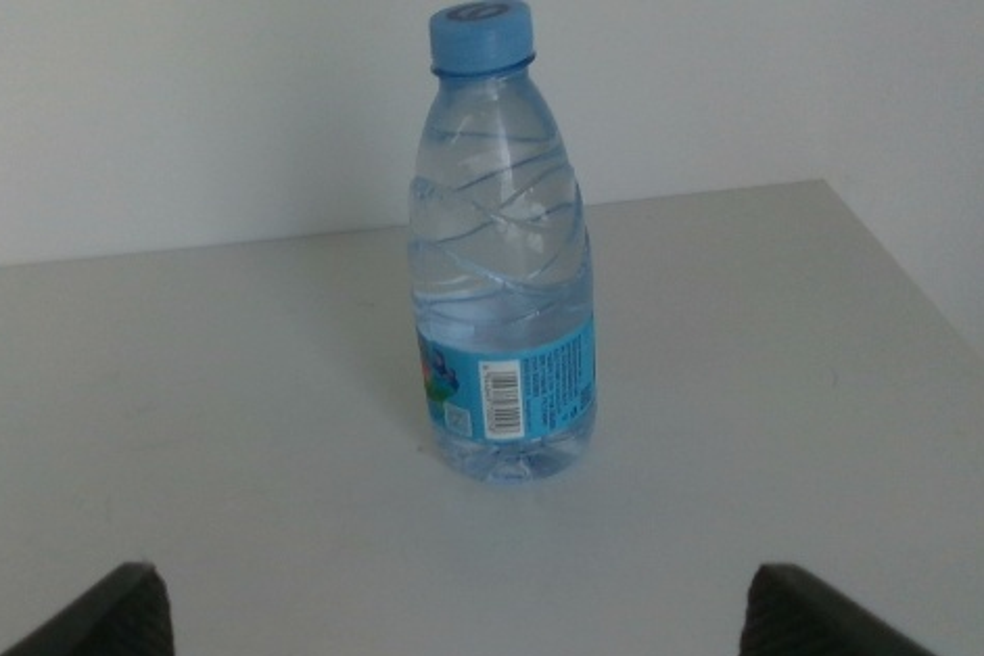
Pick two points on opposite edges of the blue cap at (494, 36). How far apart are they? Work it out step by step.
True size ≈ 3.0 cm
Endpoints: (430, 42), (530, 34)
Apparent size = sqrt((530 - 430)^2 + (42 - 34)^2) = 100 px
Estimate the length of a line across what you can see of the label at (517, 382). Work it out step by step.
True size ≈ 5.9 cm
Endpoints: (427, 390), (593, 376)
Apparent size = sqrt((593 - 427)^2 + (390 - 376)^2) = 167 px
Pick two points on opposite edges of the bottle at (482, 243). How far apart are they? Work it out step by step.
True size ≈ 5.8 cm
Endpoints: (408, 250), (585, 234)
Apparent size = sqrt((585 - 408)^2 + (250 - 234)^2) = 178 px
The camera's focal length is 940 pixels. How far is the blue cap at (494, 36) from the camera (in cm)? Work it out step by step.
Distance from the camera = focal length * true size / apparent size = 940 * 3.0 / 100 = 28.2 cm
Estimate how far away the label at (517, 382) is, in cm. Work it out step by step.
Distance from the camera = focal length * true size / apparent size = 940 * 5.9 / 167 = 33.2 cm
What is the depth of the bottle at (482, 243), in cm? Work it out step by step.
Distance from the camera = focal length * true size / apparent size = 940 * 5.8 / 178 = 30.6 cm
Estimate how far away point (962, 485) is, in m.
0.324
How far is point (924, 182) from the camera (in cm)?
53.1
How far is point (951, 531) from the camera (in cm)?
30.7
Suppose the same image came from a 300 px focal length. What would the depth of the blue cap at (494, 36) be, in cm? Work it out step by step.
Distance from the camera = focal length * true size / apparent size = 300 * 3.0 / 100 = 9.0 cm
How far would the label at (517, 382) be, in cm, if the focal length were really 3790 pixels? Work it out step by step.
Distance from the camera = focal length * true size / apparent size = 3790 * 5.9 / 167 = 133.9 cm
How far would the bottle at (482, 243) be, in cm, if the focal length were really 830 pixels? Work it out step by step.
Distance from the camera = focal length * true size / apparent size = 830 * 5.8 / 178 = 27.0 cm
